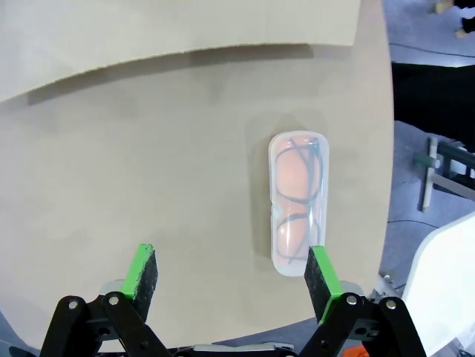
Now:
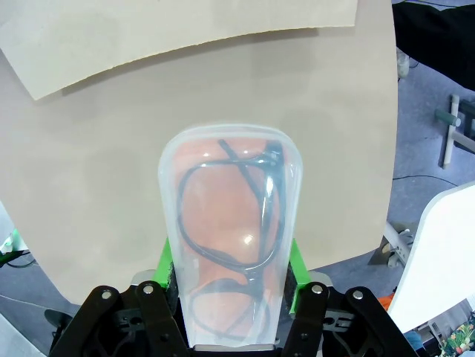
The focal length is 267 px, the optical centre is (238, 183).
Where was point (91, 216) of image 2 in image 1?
[50, 250]
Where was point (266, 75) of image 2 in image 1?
[256, 97]
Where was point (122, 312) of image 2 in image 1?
on the gripper
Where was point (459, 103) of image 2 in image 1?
[437, 145]
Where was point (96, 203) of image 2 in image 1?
[55, 235]
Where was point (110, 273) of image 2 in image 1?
hidden
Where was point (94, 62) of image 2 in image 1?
[66, 62]
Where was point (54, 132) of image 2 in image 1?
[16, 146]
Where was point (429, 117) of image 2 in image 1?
[408, 161]
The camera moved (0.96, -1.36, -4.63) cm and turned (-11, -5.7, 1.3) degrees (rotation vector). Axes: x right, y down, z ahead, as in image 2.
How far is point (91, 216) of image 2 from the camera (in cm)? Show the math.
In image 1: (50, 250)
Lens distortion: too large to triangulate
Depth ≈ 33.2 cm
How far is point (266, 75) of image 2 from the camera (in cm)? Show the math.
In image 1: (256, 97)
Lens distortion: too large to triangulate
Depth ≈ 27.4 cm
